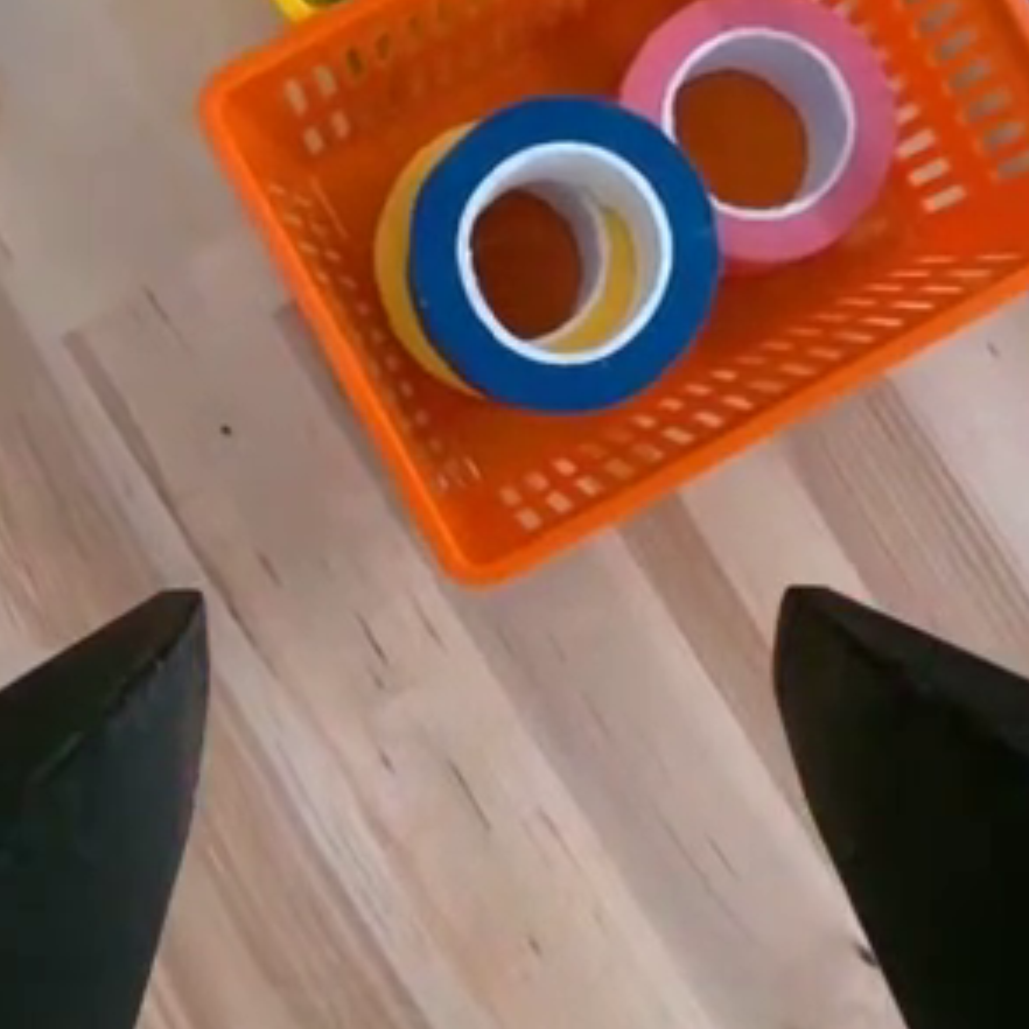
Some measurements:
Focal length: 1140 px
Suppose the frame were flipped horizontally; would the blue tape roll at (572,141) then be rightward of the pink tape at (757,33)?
yes
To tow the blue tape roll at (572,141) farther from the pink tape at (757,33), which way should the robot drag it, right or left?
left
